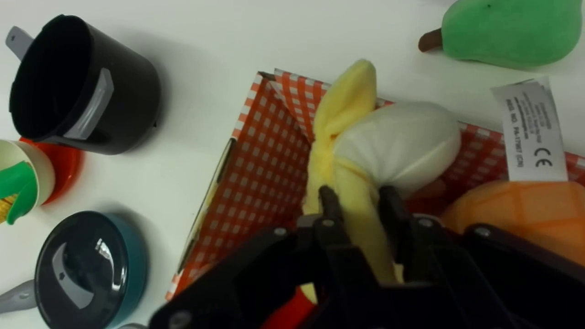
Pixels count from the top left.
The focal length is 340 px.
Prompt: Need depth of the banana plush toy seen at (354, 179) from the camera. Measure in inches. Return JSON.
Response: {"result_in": 6.0}

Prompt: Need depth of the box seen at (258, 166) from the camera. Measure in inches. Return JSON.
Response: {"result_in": 9.2}

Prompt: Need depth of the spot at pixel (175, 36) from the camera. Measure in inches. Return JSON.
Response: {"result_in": 14.5}

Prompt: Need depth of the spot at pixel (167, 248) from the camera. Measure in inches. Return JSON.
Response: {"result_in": 12.8}

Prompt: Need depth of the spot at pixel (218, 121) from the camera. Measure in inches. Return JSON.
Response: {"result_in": 13.1}

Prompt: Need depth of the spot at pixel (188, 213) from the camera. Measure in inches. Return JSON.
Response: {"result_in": 12.8}

